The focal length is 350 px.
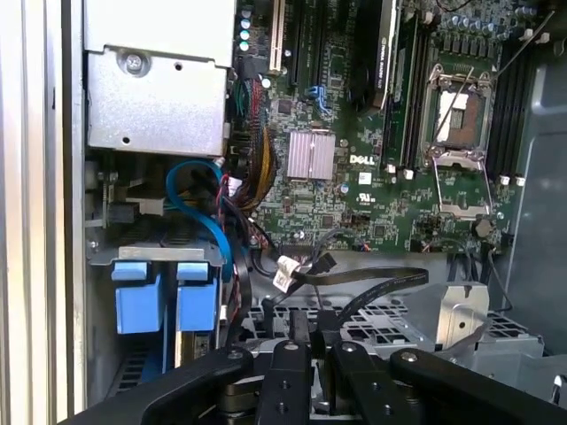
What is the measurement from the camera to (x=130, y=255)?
0.602 feet

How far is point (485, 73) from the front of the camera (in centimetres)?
35.5

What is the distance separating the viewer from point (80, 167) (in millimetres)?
159

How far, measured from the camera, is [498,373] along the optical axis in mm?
321

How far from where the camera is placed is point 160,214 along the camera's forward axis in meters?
0.24

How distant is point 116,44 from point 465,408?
188 millimetres

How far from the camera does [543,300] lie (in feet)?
1.15

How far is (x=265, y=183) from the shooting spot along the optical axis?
0.845 ft

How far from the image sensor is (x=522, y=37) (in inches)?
13.77

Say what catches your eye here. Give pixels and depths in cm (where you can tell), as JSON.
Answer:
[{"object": "blue cable", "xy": [206, 220]}, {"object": "flat black cable", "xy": [372, 273]}, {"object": "perforated metal cage", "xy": [382, 324], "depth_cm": 33.2}]

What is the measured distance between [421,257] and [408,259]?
0.01 meters

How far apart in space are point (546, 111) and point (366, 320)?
0.28m

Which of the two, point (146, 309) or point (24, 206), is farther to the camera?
point (24, 206)

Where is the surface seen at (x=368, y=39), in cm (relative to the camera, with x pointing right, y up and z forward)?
(6.7, 14.2, 27.8)

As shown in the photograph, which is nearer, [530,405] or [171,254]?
[530,405]

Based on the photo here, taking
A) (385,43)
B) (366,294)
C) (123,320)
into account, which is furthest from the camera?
(385,43)

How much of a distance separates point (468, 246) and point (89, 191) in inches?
14.61

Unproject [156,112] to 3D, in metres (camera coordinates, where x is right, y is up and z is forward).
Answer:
(-0.061, 0.050, 0.166)
